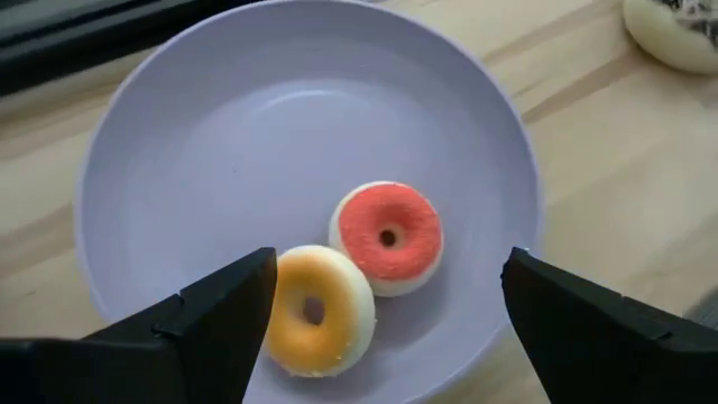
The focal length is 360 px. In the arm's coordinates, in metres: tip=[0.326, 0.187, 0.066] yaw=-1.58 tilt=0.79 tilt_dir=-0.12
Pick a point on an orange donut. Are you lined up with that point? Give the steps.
Orange donut: pixel (318, 308)
Spot straight below the gripper: (376, 295)
Gap right in the picture ≈ -0.023 m
Gap up in the picture ≈ -0.005 m
Picture right, in the arm's axes = (cos(yaw), sin(yaw)) = (cos(-1.58), sin(-1.58)) = (-0.009, -1.000)
Picture up, in the arm's axes = (-sin(yaw), cos(yaw)) = (1.000, -0.009)
Move = gap right × picture right + gap up × picture up = -0.023 × (-0.009, -1.000) + (-0.005) × (1.000, -0.009) = (-0.005, 0.023) m
Goal = tip + move = (0.326, 0.187) + (-0.005, 0.023) = (0.321, 0.210) m
Length of the move = √((-0.005)² + 0.023²) = 0.024 m
Lined up (within 0.02 m)? 0.024 ≥ 0.02, so no
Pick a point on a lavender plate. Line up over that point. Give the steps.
Lavender plate: pixel (226, 125)
Spot straight below the gripper: (376, 295)
Gap right in the picture ≈ -0.074 m
Gap up in the picture ≈ 0.085 m
Picture right, in the arm's axes = (cos(yaw), sin(yaw)) = (cos(-1.58), sin(-1.58)) = (-0.009, -1.000)
Picture up, in the arm's axes = (-sin(yaw), cos(yaw)) = (1.000, -0.009)
Move = gap right × picture right + gap up × picture up = -0.074 × (-0.009, -1.000) + 0.085 × (1.000, -0.009) = (0.086, 0.073) m
Goal = tip + move = (0.326, 0.187) + (0.086, 0.073) = (0.412, 0.260) m
Length of the move = √(0.086² + 0.073²) = 0.113 m
Lined up before the move (within 0.02 m)? 0.113 ≥ 0.02, so no
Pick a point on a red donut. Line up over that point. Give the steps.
Red donut: pixel (389, 233)
Spot straight below the gripper: (376, 295)
Gap right in the picture ≈ 0.006 m
Gap up in the picture ≈ 0.025 m
Picture right, in the arm's axes = (cos(yaw), sin(yaw)) = (cos(-1.58), sin(-1.58)) = (-0.009, -1.000)
Picture up, in the arm's axes = (-sin(yaw), cos(yaw)) = (1.000, -0.009)
Move = gap right × picture right + gap up × picture up = 0.006 × (-0.009, -1.000) + 0.025 × (1.000, -0.009) = (0.025, -0.006) m
Goal = tip + move = (0.326, 0.187) + (0.025, -0.006) = (0.351, 0.181) m
Length of the move = √(0.025² + (-0.006)²) = 0.026 m
Lined up before the move (within 0.02 m)? 0.026 ≥ 0.02, so no
